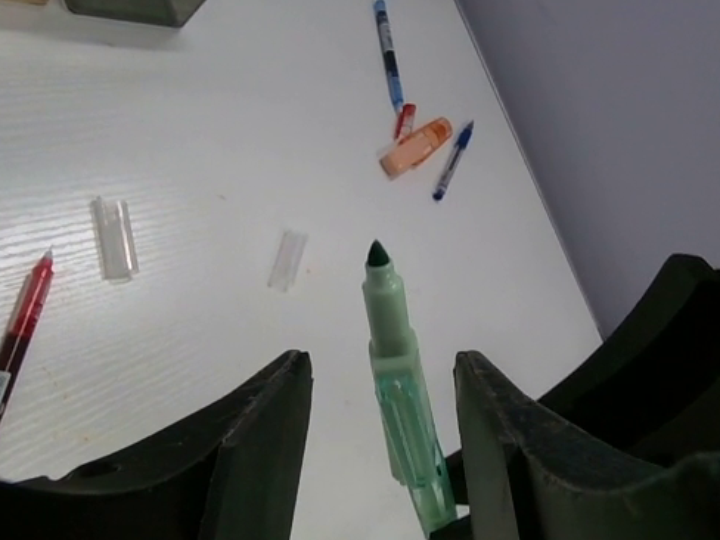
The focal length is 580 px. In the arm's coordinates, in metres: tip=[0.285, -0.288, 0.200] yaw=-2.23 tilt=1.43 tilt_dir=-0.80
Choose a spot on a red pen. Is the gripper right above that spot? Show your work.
Red pen: pixel (2, 381)
Where the gripper would land: (381, 360)
Offset right in the picture ~ -0.054 m
Offset up in the picture ~ 0.025 m, after correcting for the viewing angle (in raw pixels, the point is below the landing spot)
Picture right, in the arm's axes = (cos(yaw), sin(yaw)) = (cos(-2.23), sin(-2.23)) = (-0.612, -0.790)
Picture up, in the arm's axes = (-sin(yaw), cos(yaw)) = (0.790, -0.612)
Move = offset right * picture right + offset up * picture up = -0.054 * (-0.612, -0.790) + 0.025 * (0.790, -0.612) = (0.053, 0.027) m
New position = tip + move = (0.285, -0.288) + (0.053, 0.027) = (0.338, -0.261) m
Distance to move = sqrt(0.053**2 + 0.027**2) = 0.059 m
Lined up (within 0.02 m)? 0.059 >= 0.02, so no
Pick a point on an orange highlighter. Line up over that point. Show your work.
Orange highlighter: pixel (415, 148)
Where the gripper would land: (381, 360)
Offset right in the picture ~ 0.190 m
Offset up in the picture ~ 0.297 m
Picture right, in the arm's axes = (cos(yaw), sin(yaw)) = (cos(-2.23), sin(-2.23)) = (-0.612, -0.790)
Picture up, in the arm's axes = (-sin(yaw), cos(yaw)) = (0.790, -0.612)
Move = offset right * picture right + offset up * picture up = 0.190 * (-0.612, -0.790) + 0.297 * (0.790, -0.612) = (0.118, -0.332) m
New position = tip + move = (0.285, -0.288) + (0.118, -0.332) = (0.403, -0.620) m
Distance to move = sqrt(0.118**2 + (-0.332)**2) = 0.352 m
Lined up to begin with (within 0.02 m)? 0.352 >= 0.02, so no
